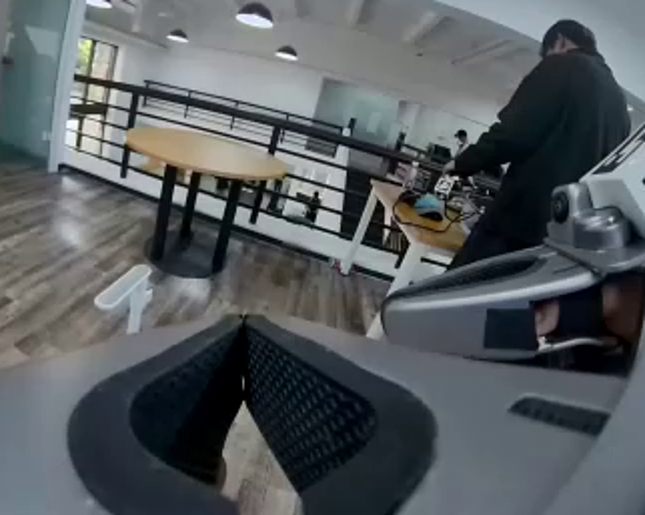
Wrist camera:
If I drew a straight line from point (3, 31) to the dustpan seen at (123, 299), how long would it be?
Roughly 369 cm in a straight line.
I'd like to know the distance between point (355, 311) and point (43, 261).
My estimate is 191 cm.
depth of point (355, 311)
About 208 cm.
Depth estimate for the dustpan seen at (123, 299), please.
About 35 cm.
At what distance from the camera does point (169, 155) appear?
It's roughly 120 cm from the lens.
Which is farther away in this picture, point (63, 67) or point (39, 291)?
Point (63, 67) is deeper.
